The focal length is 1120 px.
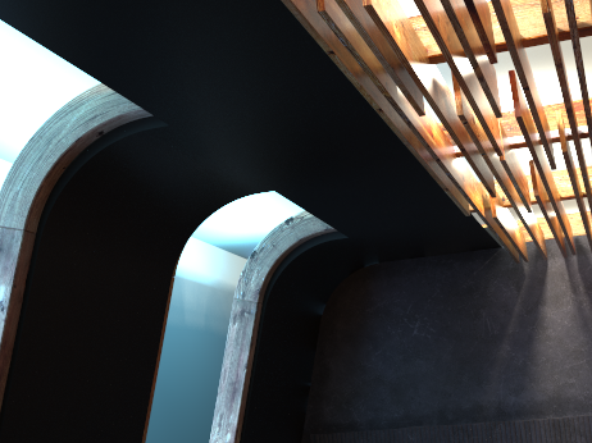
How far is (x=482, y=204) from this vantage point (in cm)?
698

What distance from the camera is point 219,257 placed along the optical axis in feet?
35.9

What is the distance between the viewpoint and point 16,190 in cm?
483

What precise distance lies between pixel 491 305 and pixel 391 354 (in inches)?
34.7

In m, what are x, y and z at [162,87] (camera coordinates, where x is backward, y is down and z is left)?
(-4.28, -0.52, 0.51)

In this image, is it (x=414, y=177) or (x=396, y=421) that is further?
(x=396, y=421)

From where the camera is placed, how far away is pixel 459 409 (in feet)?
29.8

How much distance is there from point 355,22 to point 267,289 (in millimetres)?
4723

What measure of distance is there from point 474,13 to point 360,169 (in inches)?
98.4

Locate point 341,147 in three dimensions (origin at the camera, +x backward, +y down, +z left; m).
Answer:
(-5.46, -0.36, -0.22)

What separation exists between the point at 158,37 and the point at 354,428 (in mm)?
6042

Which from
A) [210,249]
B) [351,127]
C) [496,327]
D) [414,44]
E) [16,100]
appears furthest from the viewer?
[210,249]

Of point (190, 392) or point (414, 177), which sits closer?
point (414, 177)

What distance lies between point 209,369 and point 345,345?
149 cm

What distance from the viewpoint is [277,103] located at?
463cm

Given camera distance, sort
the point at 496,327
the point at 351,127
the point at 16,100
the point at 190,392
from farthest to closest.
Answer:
the point at 190,392, the point at 496,327, the point at 16,100, the point at 351,127

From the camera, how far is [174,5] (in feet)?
11.5

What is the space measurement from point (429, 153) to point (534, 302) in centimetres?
409

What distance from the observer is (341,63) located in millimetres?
3844

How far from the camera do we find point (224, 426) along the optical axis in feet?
25.7

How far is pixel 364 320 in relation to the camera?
939 centimetres

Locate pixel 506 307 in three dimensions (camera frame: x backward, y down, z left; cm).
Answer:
(-910, 66, -163)

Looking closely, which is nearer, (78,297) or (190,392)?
(78,297)
